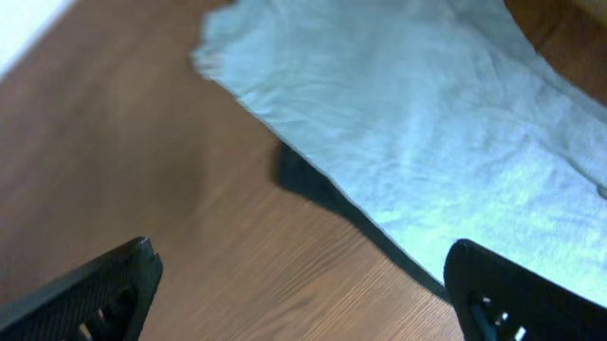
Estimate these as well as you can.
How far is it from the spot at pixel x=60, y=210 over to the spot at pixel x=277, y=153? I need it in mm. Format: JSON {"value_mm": 242}
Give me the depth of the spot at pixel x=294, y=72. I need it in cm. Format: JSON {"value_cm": 30.8}
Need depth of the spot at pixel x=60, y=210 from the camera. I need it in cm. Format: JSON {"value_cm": 32.6}
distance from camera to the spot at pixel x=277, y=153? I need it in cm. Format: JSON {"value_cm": 30.6}
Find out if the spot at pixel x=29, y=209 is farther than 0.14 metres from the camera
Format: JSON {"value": true}
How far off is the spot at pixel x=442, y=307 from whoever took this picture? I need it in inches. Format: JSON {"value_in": 10.8}
